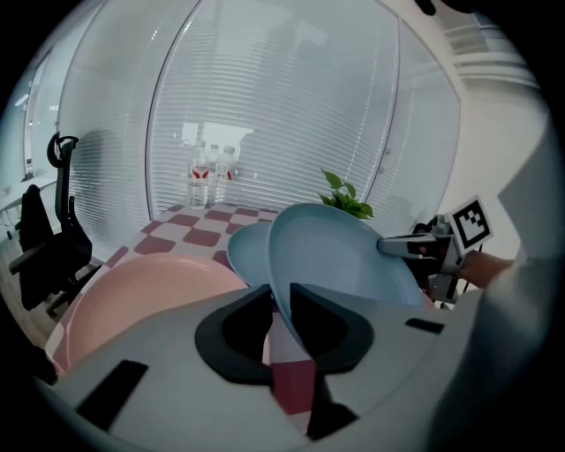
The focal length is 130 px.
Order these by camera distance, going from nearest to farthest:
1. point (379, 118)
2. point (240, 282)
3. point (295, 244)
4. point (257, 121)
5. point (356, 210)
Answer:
point (295, 244) → point (240, 282) → point (356, 210) → point (257, 121) → point (379, 118)

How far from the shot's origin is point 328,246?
17.3 cm

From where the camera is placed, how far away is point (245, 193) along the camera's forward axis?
54.7 cm

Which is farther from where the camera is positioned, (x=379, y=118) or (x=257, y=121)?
(x=379, y=118)

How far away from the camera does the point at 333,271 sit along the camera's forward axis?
0.156m

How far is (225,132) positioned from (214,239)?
1.336ft

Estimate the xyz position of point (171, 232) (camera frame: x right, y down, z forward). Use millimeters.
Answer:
(-275, 24, 279)

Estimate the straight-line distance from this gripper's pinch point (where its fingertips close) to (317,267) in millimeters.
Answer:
56

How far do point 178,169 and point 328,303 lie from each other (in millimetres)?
645

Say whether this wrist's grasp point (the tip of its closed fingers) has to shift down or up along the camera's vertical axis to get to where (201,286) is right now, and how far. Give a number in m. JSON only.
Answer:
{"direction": "down", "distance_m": 0.040}

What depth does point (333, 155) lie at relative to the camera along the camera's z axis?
21.18 inches

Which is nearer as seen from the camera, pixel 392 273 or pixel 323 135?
pixel 392 273

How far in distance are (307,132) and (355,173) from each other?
12.19 inches

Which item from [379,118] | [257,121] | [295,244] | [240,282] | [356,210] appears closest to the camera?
[295,244]

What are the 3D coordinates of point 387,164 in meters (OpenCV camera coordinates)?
(0.586, -0.324, 0.584)

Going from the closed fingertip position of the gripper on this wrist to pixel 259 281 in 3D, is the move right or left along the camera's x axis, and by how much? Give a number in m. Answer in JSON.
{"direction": "left", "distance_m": 0.048}

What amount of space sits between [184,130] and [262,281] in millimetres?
600

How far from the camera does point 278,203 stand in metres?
0.591

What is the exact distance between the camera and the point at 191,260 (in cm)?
18.4

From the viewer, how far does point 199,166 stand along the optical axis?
0.360 metres

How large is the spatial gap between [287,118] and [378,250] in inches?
21.14

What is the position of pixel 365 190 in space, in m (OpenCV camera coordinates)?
(0.460, -0.179, 0.638)

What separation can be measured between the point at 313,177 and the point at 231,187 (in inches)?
14.11

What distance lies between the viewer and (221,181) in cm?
42.2

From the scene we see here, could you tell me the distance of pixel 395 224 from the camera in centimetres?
80.6

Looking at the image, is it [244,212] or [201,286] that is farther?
[244,212]

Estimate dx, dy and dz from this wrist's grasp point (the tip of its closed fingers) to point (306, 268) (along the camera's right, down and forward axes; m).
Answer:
(0.022, -0.001, 0.037)
